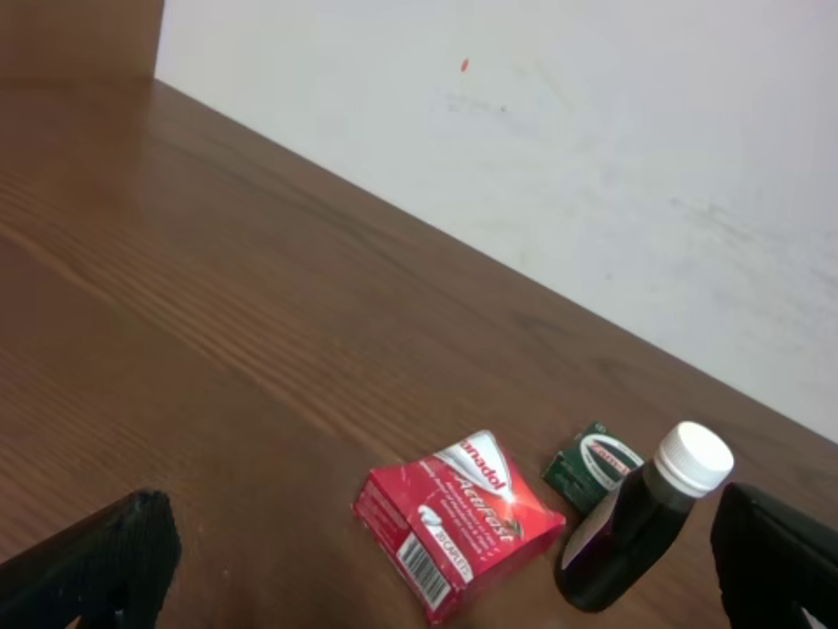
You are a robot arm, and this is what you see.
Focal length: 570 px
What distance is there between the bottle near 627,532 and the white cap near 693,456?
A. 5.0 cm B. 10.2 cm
A.
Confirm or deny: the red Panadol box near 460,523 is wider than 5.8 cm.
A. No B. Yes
B.
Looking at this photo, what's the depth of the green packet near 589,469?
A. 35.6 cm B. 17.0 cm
A.
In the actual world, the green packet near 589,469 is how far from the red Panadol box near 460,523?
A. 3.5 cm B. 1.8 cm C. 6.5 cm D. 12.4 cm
D.
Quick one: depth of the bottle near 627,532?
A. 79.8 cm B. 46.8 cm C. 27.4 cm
C.
